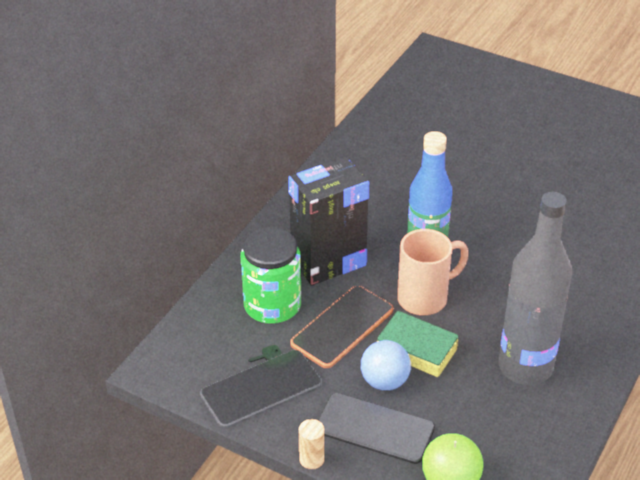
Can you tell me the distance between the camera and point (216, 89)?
2055mm

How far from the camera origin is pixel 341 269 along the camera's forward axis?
1.795 m

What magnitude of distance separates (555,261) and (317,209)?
14.01 inches

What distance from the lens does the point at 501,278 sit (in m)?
1.797

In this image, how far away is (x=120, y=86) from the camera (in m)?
1.792

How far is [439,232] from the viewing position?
175.4cm

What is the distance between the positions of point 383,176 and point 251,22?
1.211 ft

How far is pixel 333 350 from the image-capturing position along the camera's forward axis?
1681mm

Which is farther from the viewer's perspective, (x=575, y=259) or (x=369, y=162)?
(x=369, y=162)

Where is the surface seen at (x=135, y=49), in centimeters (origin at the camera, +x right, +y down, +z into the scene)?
(-27.5, -28.3, 179.4)

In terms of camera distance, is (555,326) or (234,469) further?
(234,469)

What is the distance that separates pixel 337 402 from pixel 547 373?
11.41 inches

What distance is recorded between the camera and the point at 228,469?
254.2 centimetres

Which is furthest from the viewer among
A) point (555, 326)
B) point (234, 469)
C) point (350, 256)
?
point (234, 469)

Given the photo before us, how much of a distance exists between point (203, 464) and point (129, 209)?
0.812 meters

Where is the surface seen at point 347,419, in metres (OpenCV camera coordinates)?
(0.036, 0.237, 1.591)

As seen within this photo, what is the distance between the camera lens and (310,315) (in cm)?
174.2
